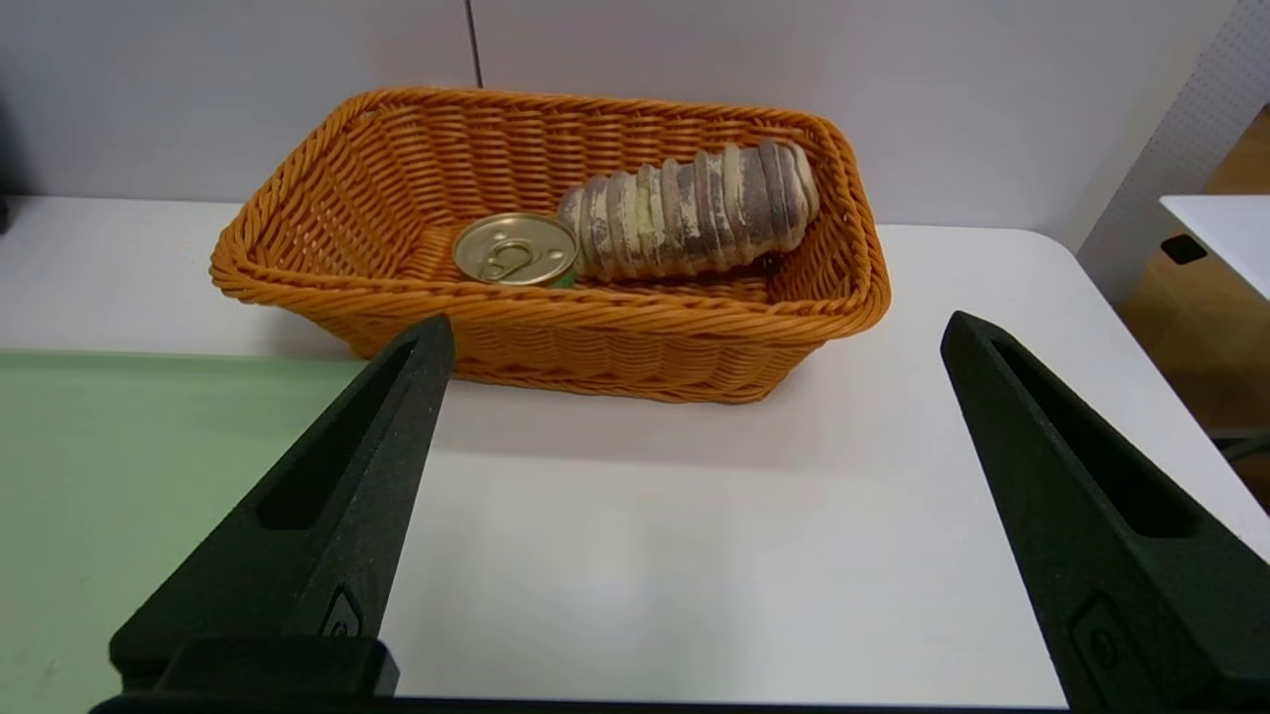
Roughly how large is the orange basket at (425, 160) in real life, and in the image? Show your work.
Actual size ≈ 30.1 cm
Edges: (233, 222), (884, 265)
Apparent size = sqrt((884 - 233)^2 + (265 - 222)^2) = 652 px
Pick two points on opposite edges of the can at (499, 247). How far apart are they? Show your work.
Actual size ≈ 6.7 cm
Edges: (454, 245), (577, 253)
Apparent size = sqrt((577 - 454)^2 + (253 - 245)^2) = 123 px
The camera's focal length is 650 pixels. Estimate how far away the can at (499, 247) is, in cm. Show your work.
Depth = focal length * actual size / apparent size = 650 * 6.7 / 123 = 35.4 cm
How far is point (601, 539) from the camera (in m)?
0.29
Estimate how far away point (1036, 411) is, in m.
0.10
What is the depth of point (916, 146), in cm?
42.8
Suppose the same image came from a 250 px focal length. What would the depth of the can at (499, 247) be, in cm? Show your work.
Depth = focal length * actual size / apparent size = 250 * 6.7 / 123 = 13.6 cm
